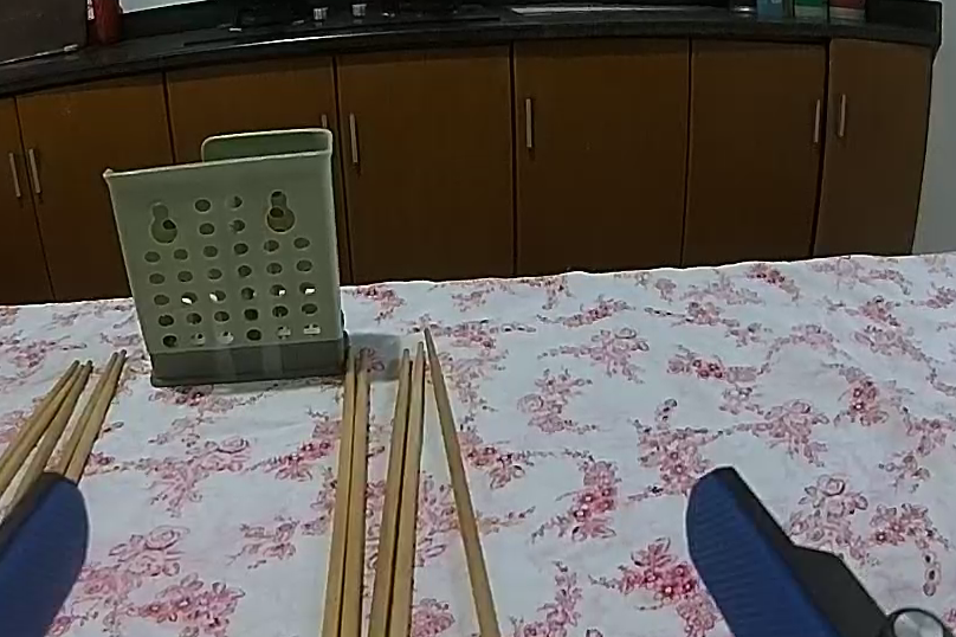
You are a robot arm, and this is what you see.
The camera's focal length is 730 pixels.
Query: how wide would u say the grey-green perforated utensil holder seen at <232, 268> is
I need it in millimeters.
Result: 128 mm
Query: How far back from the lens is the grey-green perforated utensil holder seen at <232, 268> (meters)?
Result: 0.426 m
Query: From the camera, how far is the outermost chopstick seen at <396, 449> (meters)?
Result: 0.374 m
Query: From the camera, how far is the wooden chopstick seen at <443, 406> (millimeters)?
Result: 414 mm
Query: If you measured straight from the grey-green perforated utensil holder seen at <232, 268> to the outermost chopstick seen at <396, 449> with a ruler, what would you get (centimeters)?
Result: 14.6 cm
